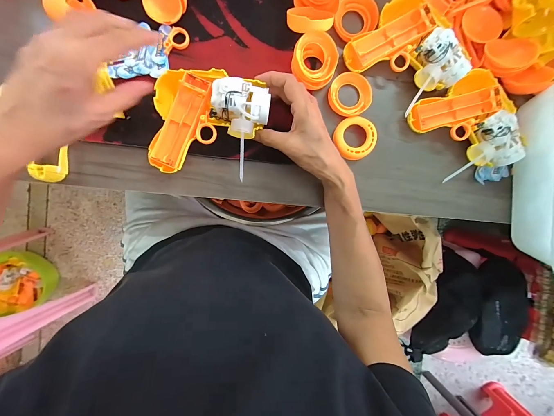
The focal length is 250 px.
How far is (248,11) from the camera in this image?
0.334m

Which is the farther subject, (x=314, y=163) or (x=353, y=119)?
(x=353, y=119)

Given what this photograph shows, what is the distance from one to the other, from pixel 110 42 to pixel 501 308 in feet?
3.137

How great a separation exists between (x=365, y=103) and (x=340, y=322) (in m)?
0.308

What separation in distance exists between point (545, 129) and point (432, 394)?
4.285 ft

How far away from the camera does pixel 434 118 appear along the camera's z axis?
0.347 m

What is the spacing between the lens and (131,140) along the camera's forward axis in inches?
12.73

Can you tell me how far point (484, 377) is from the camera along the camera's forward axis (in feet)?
3.818

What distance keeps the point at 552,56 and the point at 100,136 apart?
0.623 metres

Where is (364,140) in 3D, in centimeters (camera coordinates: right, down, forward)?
(12.1, -9.3, 34.5)

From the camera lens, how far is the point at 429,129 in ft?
1.141

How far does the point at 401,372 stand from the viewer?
247 millimetres

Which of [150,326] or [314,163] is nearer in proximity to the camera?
[150,326]

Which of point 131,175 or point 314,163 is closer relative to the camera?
point 314,163

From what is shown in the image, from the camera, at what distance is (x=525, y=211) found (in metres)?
0.347

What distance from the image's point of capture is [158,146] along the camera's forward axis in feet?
0.991

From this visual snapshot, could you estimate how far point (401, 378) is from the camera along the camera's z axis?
241mm

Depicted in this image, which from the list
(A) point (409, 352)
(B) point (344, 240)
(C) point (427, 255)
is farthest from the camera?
(A) point (409, 352)

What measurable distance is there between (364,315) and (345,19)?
1.341 ft

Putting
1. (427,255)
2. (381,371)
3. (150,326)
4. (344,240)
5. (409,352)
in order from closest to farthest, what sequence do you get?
(150,326), (381,371), (344,240), (427,255), (409,352)

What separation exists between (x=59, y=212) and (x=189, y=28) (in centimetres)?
99.3

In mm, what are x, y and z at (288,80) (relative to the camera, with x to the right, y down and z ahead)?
(13, -146, 284)

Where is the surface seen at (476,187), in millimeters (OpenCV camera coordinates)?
(293, -30, 366)
